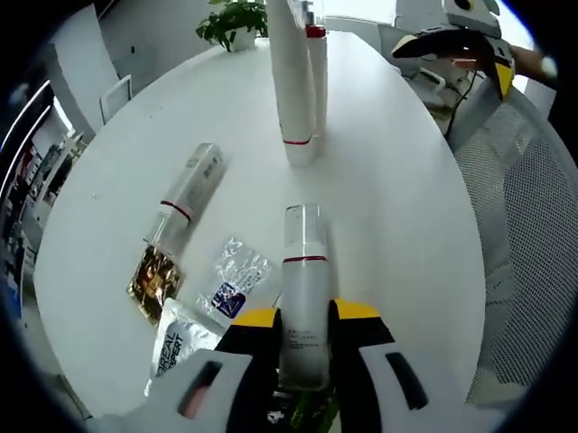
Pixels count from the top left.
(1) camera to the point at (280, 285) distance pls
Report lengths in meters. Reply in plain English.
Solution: About 0.136 meters.
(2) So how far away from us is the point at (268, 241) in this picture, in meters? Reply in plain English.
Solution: The depth is 0.155 meters.
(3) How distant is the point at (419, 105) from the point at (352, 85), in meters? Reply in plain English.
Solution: Best guess: 0.138 meters.
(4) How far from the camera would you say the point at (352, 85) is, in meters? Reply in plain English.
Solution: The point at (352, 85) sits about 0.295 meters away.
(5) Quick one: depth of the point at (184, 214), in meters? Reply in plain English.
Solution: Estimated at 0.157 meters.
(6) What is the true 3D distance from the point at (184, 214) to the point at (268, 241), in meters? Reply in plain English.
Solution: Close to 0.083 meters.
